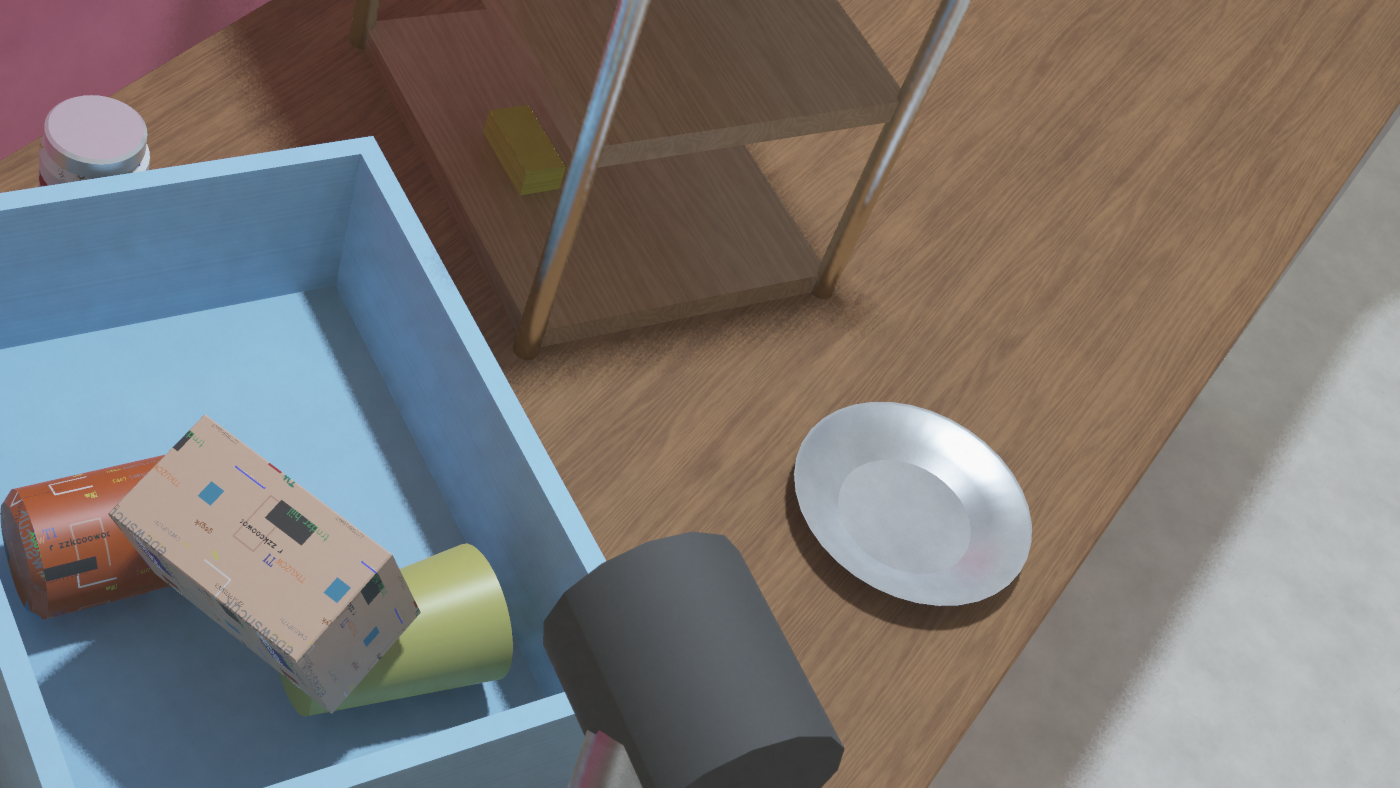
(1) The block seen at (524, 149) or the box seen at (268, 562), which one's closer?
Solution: box
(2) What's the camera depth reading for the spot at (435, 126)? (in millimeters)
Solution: 1344
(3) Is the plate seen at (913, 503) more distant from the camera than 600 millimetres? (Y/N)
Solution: Y
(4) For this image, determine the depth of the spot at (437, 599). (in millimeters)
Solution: 1029
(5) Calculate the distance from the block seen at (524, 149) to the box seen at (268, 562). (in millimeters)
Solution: 466
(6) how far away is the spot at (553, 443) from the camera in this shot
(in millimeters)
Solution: 1217
